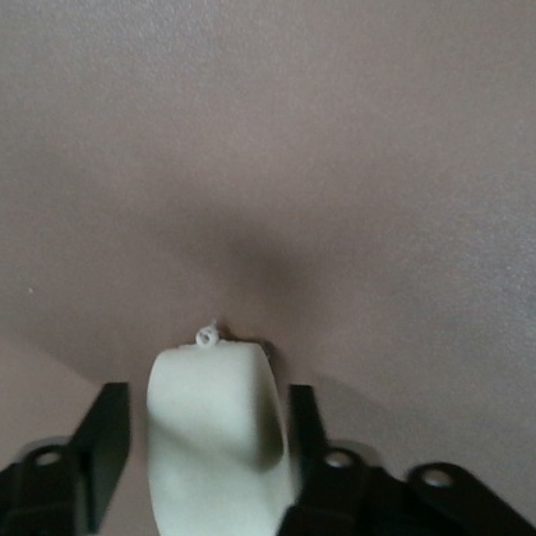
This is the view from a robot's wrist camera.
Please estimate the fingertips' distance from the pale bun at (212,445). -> 1.9 centimetres.
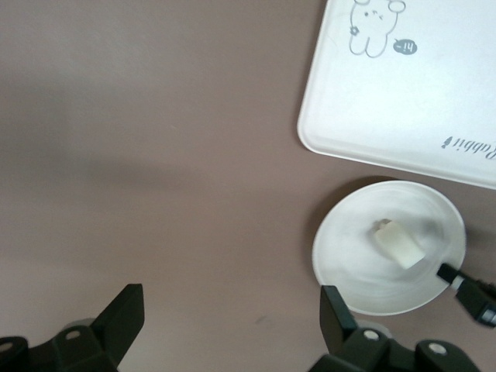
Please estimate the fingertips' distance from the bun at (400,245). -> 30.9 centimetres.
